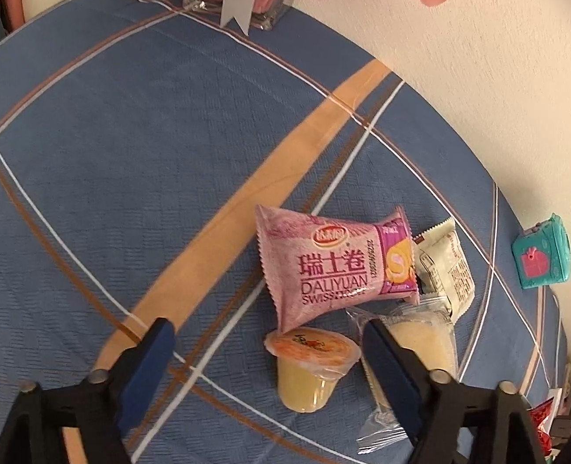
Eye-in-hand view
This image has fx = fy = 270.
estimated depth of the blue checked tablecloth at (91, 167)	0.130 m
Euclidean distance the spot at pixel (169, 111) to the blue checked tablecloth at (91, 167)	0.065 m
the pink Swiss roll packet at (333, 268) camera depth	0.128 m
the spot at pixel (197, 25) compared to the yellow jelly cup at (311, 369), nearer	The yellow jelly cup at (311, 369)
